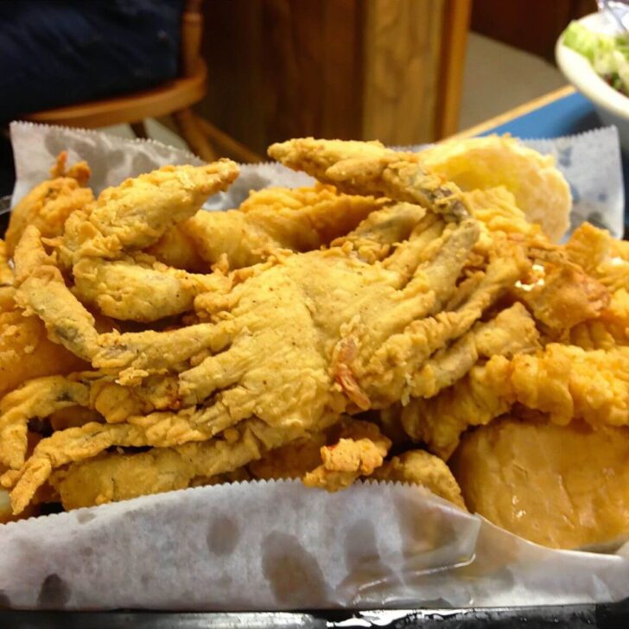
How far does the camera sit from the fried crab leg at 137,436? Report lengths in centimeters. 34 centimeters
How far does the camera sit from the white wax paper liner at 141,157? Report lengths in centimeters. 46 centimeters
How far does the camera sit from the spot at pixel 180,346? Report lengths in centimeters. 34 centimeters
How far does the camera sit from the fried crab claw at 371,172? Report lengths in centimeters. 37 centimeters
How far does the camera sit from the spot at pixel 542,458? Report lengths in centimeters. 35 centimeters
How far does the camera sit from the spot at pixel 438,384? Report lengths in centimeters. 35 centimeters
